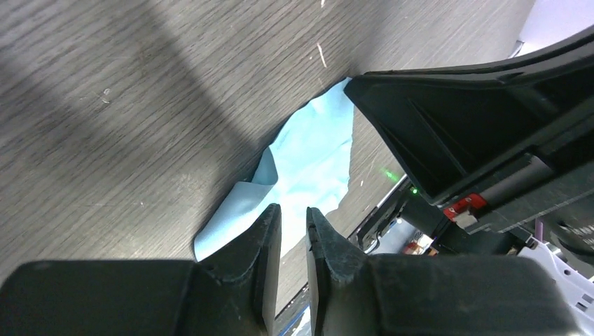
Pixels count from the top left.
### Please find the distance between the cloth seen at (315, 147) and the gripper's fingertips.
5.4 centimeters.

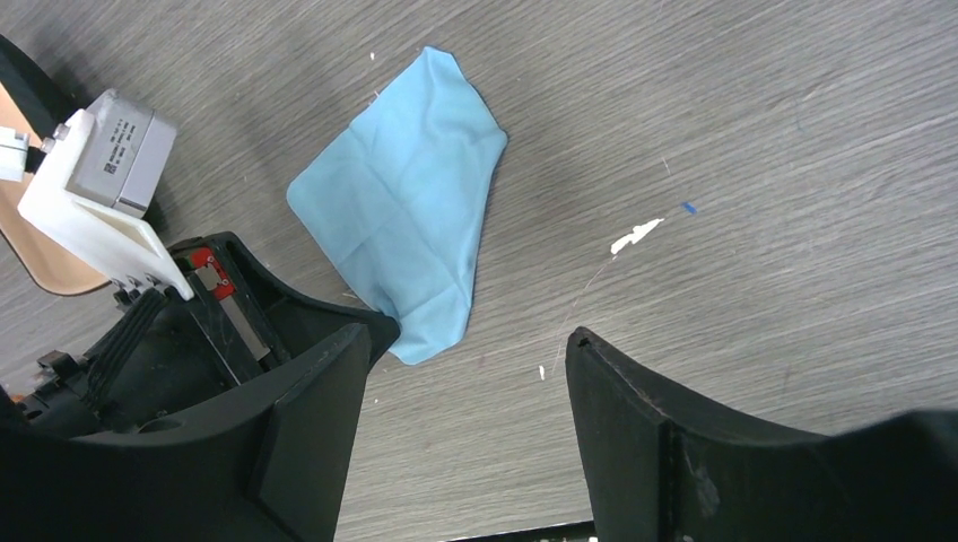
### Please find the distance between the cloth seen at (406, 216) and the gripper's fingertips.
14.0 centimeters.

